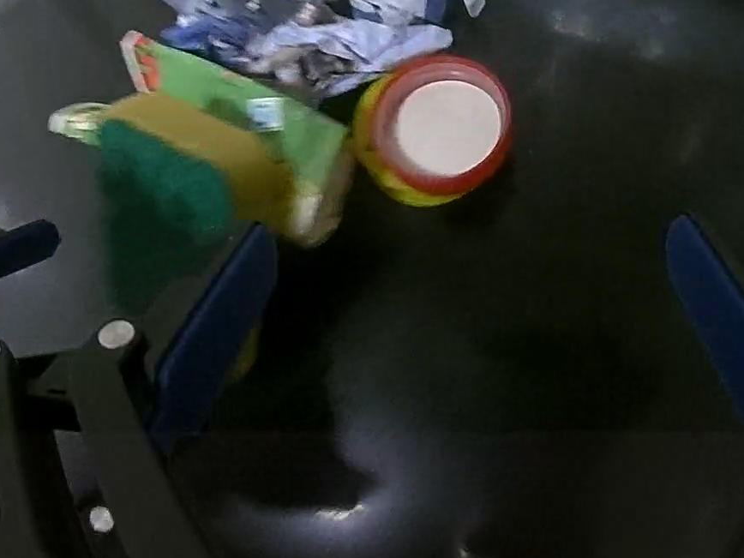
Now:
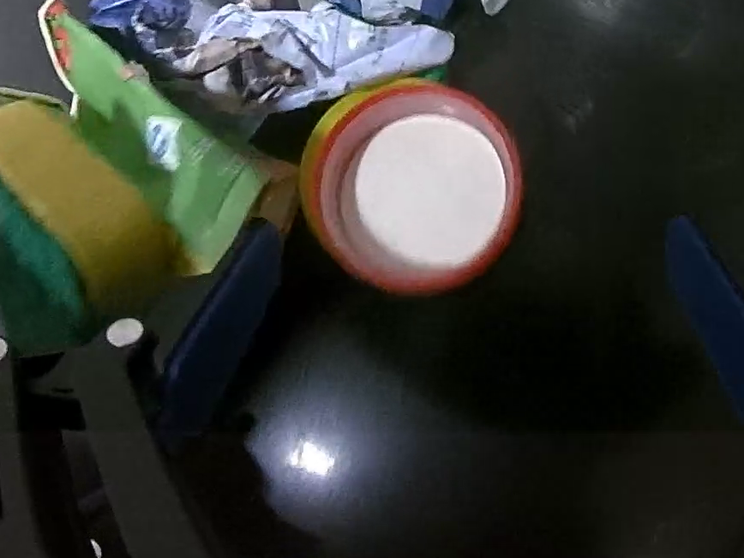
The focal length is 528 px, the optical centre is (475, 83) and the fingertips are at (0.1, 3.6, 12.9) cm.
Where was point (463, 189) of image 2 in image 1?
[472, 122]
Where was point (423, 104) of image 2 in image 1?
[438, 72]
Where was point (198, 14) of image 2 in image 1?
[256, 35]
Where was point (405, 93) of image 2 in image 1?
[425, 64]
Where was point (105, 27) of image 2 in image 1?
[189, 48]
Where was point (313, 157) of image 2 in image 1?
[362, 121]
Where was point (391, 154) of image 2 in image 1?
[419, 110]
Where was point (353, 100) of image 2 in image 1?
[386, 78]
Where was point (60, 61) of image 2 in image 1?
[146, 81]
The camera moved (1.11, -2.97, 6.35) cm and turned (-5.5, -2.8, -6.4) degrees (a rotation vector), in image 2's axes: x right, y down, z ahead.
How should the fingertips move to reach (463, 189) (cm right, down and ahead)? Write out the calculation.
Match in image 1: (472, 122)
Lens distortion: small
With the camera's turn undone = (472, 122) rotated by (5.5, 2.8, 6.4) degrees = (496, 72)
Parallax in y = 72 − 189 = -117 px
Pixels from centre = 72 − 83 = -11 px
Depth = (focal length × move down − pixels from centre × move ahead) ÷ parallax = (528 × (-2.97) − (-11) × 6.35) ÷ (-117) = (-1568.16 − (-69.85)) ÷ (-117) = -1498.31 ÷ (-117) = 12.8 cm
Right of the camera = (x − centre x) × depth ÷ focal length = (463 − 475) × 12.8 ÷ 528 = -0.3 cm
Down from the camera = (y − centre y) × depth ÷ focal length = (189 − 83) × 12.8 ÷ 528 = 2.6 cm
From the fingertips = (right, down, depth) − fingertips = (-0.3, 2.6, 12.8) − (0.1, 3.6, 12.9) = (-0.4, -1.0, -0.1) cm
Would closing now pinch that exact spot? maybe
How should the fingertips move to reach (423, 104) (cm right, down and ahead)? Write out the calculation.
Match in image 1: (438, 72)
Lens distortion: small
With the camera's turn undone = (438, 72) rotated by (5.5, 2.8, 6.4) degrees = (468, 19)
Parallax in y = 19 − 104 = -85 px
Pixels from centre = 19 − 83 = -64 px
Depth = (focal length × move down − pixels from centre × move ahead) ÷ parallax = (528 × (-2.97) − (-64) × 6.35) ÷ (-85) = (-1568.16 − (-406.4)) ÷ (-85) = -1161.76 ÷ (-85) = 13.7 cm
Right of the camera = (x − centre x) × depth ÷ focal length = (423 − 475) × 13.7 ÷ 528 = -1.3 cm
Down from the camera = (y − centre y) × depth ÷ focal length = (104 − 83) × 13.7 ÷ 528 = 0.5 cm
From the fingertips = (right, down, depth) − fingertips = (-1.3, 0.5, 13.7) − (0.1, 3.6, 12.9) = (-1.4, -3.1, 0.8) cm
Would closing now pinch that exact spot? no
